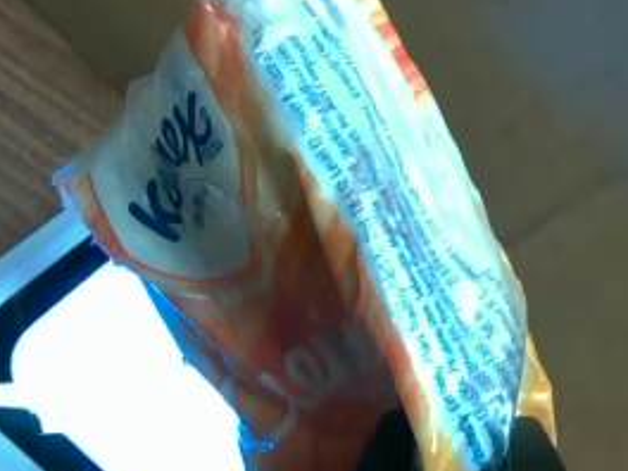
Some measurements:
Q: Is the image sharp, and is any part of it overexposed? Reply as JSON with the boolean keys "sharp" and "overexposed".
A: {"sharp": false, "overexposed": true}
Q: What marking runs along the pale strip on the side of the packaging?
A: Lines of small blue print
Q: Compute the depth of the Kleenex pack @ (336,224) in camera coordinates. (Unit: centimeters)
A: Around 8.7 cm.
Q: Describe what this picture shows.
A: A crinkled orange plastic Kleenex pack with a pale strip of small blue print is seen close up at the gripper, with a glaring white area at the lower left and brown surfaces behind it.
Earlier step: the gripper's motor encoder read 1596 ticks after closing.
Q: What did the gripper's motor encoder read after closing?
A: It read 1596 ticks.
